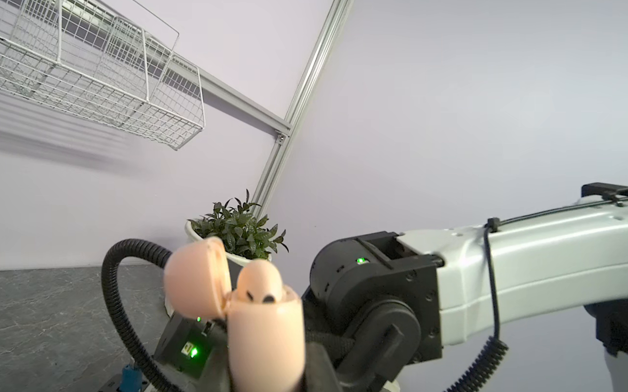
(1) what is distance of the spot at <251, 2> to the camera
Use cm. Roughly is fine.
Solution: 66 cm
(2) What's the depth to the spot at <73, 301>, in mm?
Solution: 440 mm
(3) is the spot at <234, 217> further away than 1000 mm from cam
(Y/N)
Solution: N
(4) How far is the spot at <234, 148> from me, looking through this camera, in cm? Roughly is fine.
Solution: 81 cm
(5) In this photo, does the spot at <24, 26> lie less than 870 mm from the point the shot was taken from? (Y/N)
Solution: Y
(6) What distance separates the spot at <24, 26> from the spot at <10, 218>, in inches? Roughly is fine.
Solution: 11 in
